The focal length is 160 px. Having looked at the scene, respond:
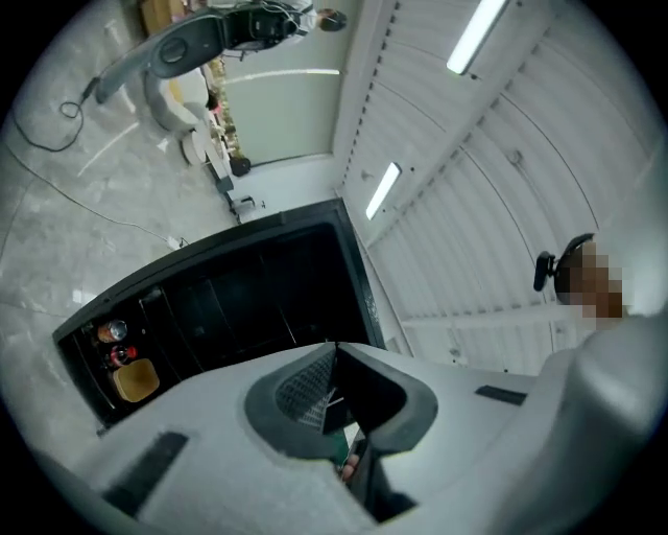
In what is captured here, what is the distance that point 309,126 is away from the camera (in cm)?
246.6

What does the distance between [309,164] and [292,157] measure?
1.354ft

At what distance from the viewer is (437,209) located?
180.5 centimetres

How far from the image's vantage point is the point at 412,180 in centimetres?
185.1

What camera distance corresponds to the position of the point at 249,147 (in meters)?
2.41

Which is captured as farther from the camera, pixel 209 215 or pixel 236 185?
pixel 236 185

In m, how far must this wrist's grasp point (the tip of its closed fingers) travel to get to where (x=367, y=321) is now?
0.19

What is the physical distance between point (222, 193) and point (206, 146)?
115.7 centimetres

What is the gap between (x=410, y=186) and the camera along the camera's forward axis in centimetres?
191.3

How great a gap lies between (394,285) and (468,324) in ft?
6.09

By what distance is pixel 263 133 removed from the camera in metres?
2.25

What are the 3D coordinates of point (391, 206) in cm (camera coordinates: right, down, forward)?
(99.9, -104.3, 253.0)

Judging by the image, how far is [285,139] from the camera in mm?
2553

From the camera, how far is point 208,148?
1758 mm

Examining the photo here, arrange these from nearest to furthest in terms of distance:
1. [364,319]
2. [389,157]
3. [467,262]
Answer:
1. [364,319]
2. [467,262]
3. [389,157]

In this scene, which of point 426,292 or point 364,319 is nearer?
point 364,319

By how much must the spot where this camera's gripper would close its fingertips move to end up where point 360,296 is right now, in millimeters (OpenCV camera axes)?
(40, 0, 170)

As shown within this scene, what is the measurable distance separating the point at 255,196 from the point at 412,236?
11.378 ft

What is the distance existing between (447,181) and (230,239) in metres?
2.23

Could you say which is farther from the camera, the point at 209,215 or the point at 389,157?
the point at 389,157

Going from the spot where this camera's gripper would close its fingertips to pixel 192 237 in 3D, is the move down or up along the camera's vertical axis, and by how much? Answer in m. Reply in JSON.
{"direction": "up", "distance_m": 0.364}

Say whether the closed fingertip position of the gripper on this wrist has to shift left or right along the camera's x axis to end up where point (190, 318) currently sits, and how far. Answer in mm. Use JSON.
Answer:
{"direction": "left", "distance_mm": 406}

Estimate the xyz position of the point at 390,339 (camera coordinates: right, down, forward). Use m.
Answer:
(1.298, 1.645, 3.298)

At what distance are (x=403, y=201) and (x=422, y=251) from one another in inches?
33.34

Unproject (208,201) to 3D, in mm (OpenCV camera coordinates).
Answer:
(-1940, -1018, 1959)

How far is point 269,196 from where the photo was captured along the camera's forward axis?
350.6 cm

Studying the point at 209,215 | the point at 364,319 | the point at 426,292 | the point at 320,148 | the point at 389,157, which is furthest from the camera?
the point at 320,148
